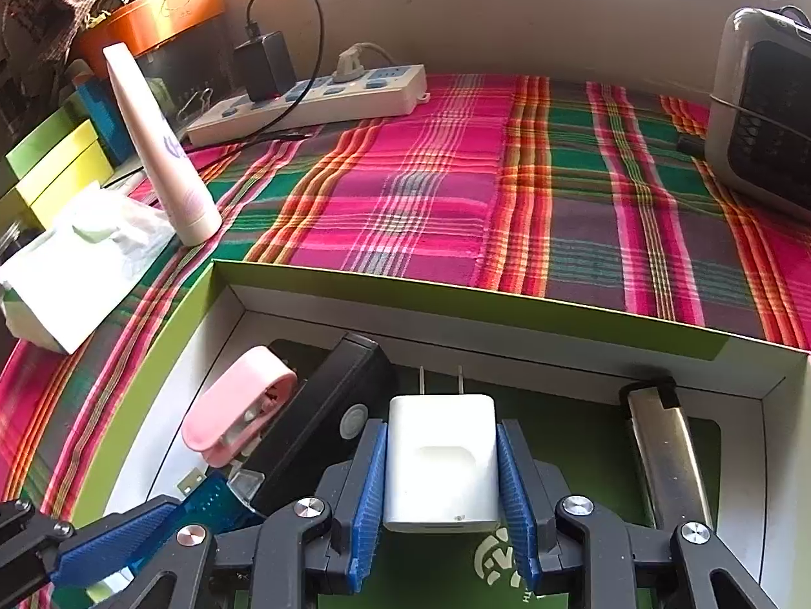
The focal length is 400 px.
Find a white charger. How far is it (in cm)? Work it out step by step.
Position in the image: (441, 438)
Opposite edges: (387, 450), (496, 450)
Apparent size = 496 - 387 = 109 px
Actual size: about 3.1 cm
Distance = focal length * actual size / apparent size = 400 * 3.1 / 109 = 11.4 cm
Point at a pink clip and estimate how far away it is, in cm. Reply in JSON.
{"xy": [223, 427], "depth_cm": 11.9}
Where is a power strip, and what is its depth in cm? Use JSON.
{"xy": [392, 91], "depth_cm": 28.1}
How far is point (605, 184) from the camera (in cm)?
21.3
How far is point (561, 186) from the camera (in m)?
0.214
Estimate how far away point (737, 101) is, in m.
0.159
